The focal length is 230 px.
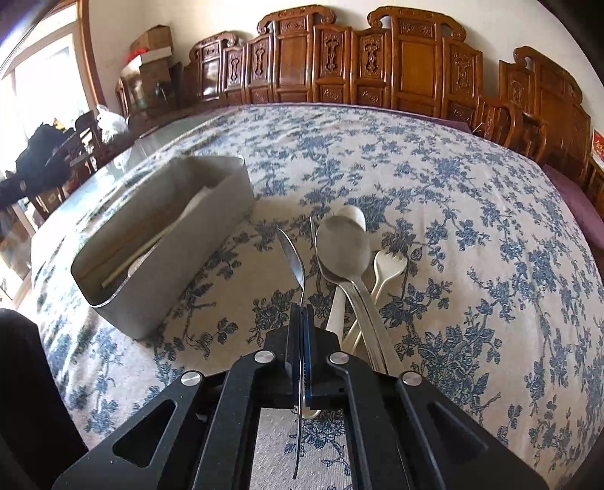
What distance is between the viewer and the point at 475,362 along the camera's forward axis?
0.117m

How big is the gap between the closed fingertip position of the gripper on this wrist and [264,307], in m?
0.049

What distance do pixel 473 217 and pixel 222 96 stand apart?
175.1 cm

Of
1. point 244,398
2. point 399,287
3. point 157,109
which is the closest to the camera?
point 244,398

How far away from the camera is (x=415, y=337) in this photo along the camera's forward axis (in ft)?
0.459

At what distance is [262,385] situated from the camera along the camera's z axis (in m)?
0.070

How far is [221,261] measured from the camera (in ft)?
0.674

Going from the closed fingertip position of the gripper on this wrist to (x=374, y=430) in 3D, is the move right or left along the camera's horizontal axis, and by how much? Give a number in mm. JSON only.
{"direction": "right", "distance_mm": 18}

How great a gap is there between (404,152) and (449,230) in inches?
7.50

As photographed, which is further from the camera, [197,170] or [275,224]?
[197,170]

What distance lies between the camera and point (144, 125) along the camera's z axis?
1263 millimetres

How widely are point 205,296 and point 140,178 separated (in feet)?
1.253

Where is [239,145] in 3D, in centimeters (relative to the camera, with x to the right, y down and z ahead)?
(-11.9, -21.1, 40.5)

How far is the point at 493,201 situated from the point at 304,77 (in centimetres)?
127.3

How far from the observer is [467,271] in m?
0.168

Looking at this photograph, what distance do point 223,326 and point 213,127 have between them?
0.592m

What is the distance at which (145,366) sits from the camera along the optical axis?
0.451 ft

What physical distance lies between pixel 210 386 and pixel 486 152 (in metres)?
0.586

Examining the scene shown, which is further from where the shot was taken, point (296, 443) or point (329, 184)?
point (329, 184)

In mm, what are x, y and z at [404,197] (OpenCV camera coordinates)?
(120, -66, 245)

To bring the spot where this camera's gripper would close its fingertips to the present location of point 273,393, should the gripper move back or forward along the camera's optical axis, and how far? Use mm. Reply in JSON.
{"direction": "back", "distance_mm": 62}

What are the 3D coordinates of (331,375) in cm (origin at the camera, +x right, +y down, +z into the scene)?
(1.1, 4.3, 7.5)

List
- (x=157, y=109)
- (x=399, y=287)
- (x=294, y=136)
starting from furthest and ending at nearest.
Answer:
(x=157, y=109)
(x=294, y=136)
(x=399, y=287)

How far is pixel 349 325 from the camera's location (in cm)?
15.2

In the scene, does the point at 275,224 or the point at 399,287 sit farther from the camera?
the point at 275,224

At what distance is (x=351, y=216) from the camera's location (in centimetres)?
20.0

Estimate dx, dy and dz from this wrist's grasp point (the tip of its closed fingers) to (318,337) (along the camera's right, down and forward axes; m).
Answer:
(0.006, -0.001, -0.035)
